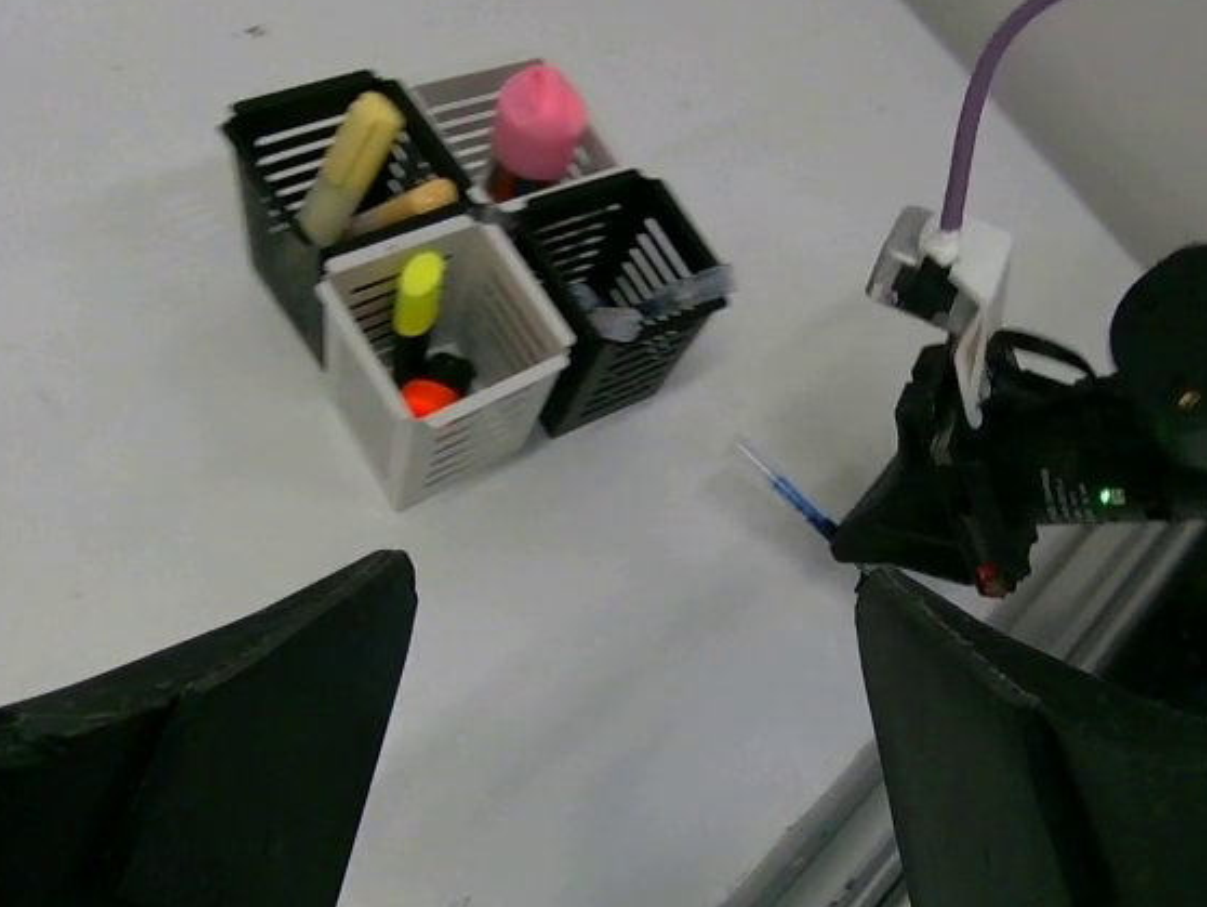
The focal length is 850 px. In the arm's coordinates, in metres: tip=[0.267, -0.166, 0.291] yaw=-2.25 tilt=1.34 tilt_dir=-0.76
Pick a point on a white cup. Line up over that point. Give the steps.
White cup: pixel (463, 440)
Where the gripper would land: (458, 766)
Error right in the image ≈ -0.019 m
Error up in the image ≈ 0.135 m
Image right, in the arm's axes = (cos(yaw), sin(yaw)) = (cos(-2.25), sin(-2.25)) = (-0.628, -0.778)
Image up, in the arm's axes = (-sin(yaw), cos(yaw)) = (0.778, -0.628)
Move = error right · image right + error up · image up = -0.019 · (-0.628, -0.778) + 0.135 · (0.778, -0.628) = (0.117, -0.070) m
Goal = tip + move = (0.267, -0.166) + (0.117, -0.070) = (0.384, -0.236) m
Distance to move = √(0.117² + (-0.070)²) = 0.136 m
Lined up before the move (within 0.02 m)? 0.136 ≥ 0.02, so no
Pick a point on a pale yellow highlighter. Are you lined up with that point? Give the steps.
Pale yellow highlighter: pixel (342, 165)
Where the gripper would land: (458, 766)
Error right in the image ≈ -0.092 m
Error up in the image ≈ 0.256 m
Image right, in the arm's axes = (cos(yaw), sin(yaw)) = (cos(-2.25), sin(-2.25)) = (-0.628, -0.778)
Image up, in the arm's axes = (-sin(yaw), cos(yaw)) = (0.778, -0.628)
Move = error right · image right + error up · image up = -0.092 · (-0.628, -0.778) + 0.256 · (0.778, -0.628) = (0.257, -0.089) m
Goal = tip + move = (0.267, -0.166) + (0.257, -0.089) = (0.524, -0.255) m
Distance to move = √(0.257² + (-0.089)²) = 0.272 m
Lined up (within 0.02 m)? 0.272 ≥ 0.02, so no
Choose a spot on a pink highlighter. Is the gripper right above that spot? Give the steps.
Pink highlighter: pixel (539, 120)
Where the gripper would land: (458, 766)
Error right in the image ≈ -0.008 m, ignoring height (the point only appears right of the landing spot because of the viewpoint)
Error up in the image ≈ 0.267 m
Image right, in the arm's axes = (cos(yaw), sin(yaw)) = (cos(-2.25), sin(-2.25)) = (-0.628, -0.778)
Image up, in the arm's axes = (-sin(yaw), cos(yaw)) = (0.778, -0.628)
Move = error right · image right + error up · image up = -0.008 · (-0.628, -0.778) + 0.267 · (0.778, -0.628) = (0.213, -0.161) m
Goal = tip + move = (0.267, -0.166) + (0.213, -0.161) = (0.480, -0.327) m
Distance to move = √(0.213² + (-0.161)²) = 0.267 m
Lined up (within 0.02 m)? 0.267 ≥ 0.02, so no
